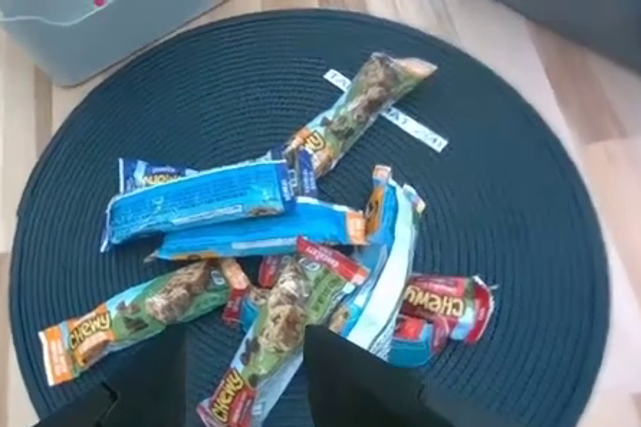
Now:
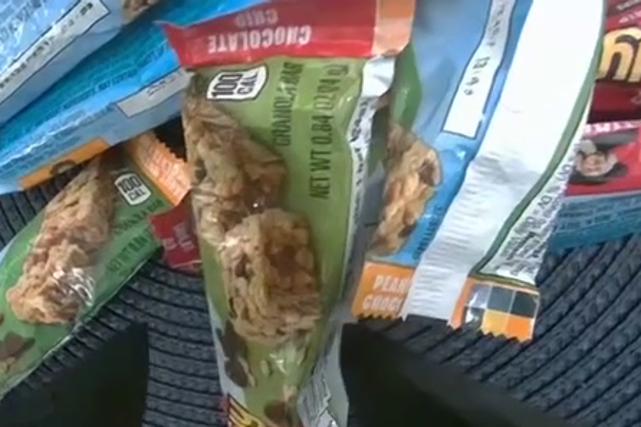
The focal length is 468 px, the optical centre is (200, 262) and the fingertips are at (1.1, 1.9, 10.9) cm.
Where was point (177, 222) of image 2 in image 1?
[239, 295]
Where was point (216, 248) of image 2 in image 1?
[269, 309]
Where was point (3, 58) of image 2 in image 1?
[194, 210]
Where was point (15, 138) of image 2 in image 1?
[180, 238]
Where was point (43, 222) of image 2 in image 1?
[174, 276]
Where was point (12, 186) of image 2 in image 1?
[168, 256]
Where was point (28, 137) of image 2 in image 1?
[187, 240]
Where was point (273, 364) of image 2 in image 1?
[265, 358]
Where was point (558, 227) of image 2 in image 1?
[391, 349]
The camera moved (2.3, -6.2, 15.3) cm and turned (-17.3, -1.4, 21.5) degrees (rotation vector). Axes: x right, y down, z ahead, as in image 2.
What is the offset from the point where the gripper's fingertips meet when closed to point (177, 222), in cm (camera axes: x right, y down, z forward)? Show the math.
In image 1: (239, 295)
Lens distortion: small
With the camera's turn undone = (239, 295) rotated by (17.3, 1.4, -21.5) degrees = (234, 135)
Parallax in y = 135 - 222 = -87 px
Pixels from centre = 135 - 262 = -127 px
Depth = (focal length · move down - pixels from centre · move ahead) / parallax = (468 · (-6.2) - (-127) · 15.3) / (-87) = (-2901.6 - (-1943.1)) / (-87) = -958.5 / (-87) = 11.0 cm
Right of the camera = (x - centre x) · depth / focal length = (177 - 200) · 11.0 / 468 = -0.5 cm
Down from the camera = (y - centre y) · depth / focal length = (222 - 262) · 11.0 / 468 = -0.9 cm
Offset = (right, down, depth) - fingertips = (-0.5, -0.9, 11.0) - (1.1, 1.9, 10.9) = (-1.6, -2.8, 0.1) cm
Between the fingers? no
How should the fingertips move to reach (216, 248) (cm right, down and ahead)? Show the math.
In image 1: (269, 309)
Lens distortion: small
With the camera's turn undone = (269, 309) rotated by (17.3, 1.4, -21.5) degrees = (268, 138)
Parallax in y = 138 - 248 = -110 px
Pixels from centre = 138 - 262 = -124 px
Depth = (focal length · move down - pixels from centre · move ahead) / parallax = (468 · (-6.2) - (-124) · 15.3) / (-110) = (-2901.6 - (-1897.2)) / (-110) = -1004.4 / (-110) = 9.1 cm
Right of the camera = (x - centre x) · depth / focal length = (216 - 200) · 9.1 / 468 = 0.3 cm
Down from the camera = (y - centre y) · depth / focal length = (248 - 262) · 9.1 / 468 = -0.3 cm
Offset = (right, down, depth) - fingertips = (0.3, -0.3, 9.1) - (1.1, 1.9, 10.9) = (-0.8, -2.2, -1.8) cm
Between the fingers? no
